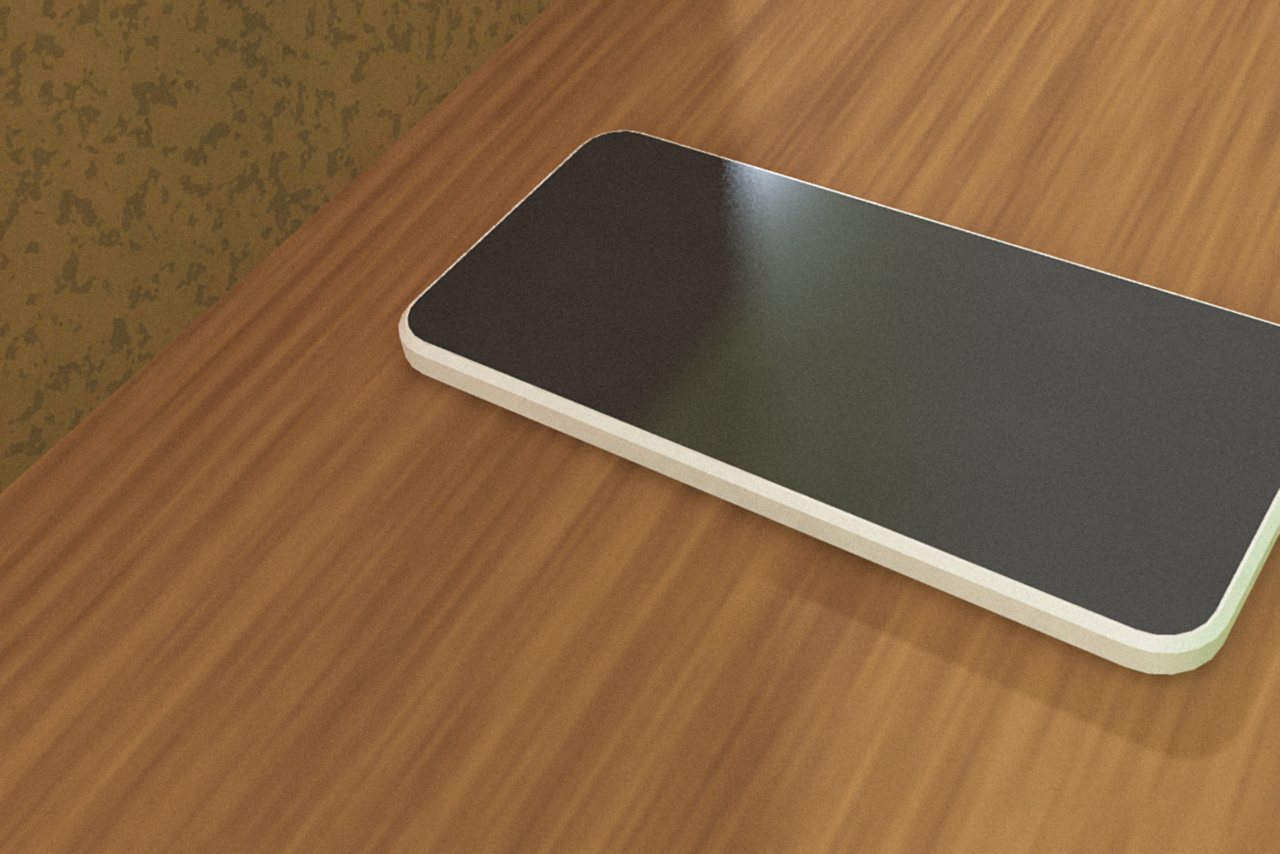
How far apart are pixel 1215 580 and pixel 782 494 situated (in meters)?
0.065

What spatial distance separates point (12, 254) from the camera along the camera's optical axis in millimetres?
268

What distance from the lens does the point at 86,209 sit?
0.278 meters

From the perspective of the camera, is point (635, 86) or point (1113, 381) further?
point (635, 86)

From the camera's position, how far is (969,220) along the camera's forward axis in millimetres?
305

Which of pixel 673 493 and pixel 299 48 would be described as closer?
pixel 673 493

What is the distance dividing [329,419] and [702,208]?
8.1cm

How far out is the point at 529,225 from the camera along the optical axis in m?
0.306

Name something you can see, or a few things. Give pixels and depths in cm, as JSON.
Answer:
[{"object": "phone", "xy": [885, 388], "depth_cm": 26.4}]

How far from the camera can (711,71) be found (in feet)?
1.152

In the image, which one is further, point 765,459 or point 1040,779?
point 765,459

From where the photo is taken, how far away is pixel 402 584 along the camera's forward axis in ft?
0.842

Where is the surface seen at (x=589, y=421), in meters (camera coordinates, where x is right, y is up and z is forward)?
(-0.009, 0.001, 0.268)

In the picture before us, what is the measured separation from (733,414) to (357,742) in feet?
0.263

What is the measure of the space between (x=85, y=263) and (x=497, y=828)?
0.129 m

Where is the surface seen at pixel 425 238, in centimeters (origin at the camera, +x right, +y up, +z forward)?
(-4.3, 3.8, 32.0)

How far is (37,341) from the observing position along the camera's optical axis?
0.912ft

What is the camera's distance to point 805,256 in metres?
0.290
